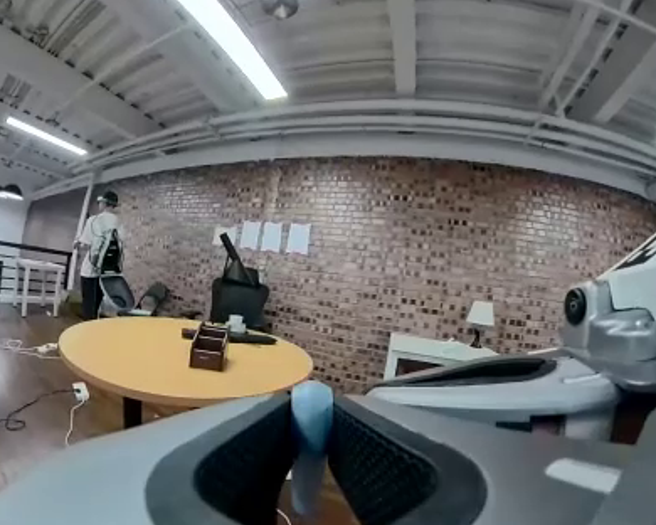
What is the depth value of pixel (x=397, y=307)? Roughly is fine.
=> 7 ft
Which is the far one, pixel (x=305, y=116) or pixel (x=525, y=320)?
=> pixel (x=305, y=116)
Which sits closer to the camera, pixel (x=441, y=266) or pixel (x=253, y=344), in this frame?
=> pixel (x=253, y=344)
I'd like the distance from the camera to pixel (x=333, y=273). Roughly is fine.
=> 8 ft
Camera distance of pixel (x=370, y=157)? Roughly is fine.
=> 8 ft
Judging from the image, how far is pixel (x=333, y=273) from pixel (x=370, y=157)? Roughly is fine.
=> 4 ft
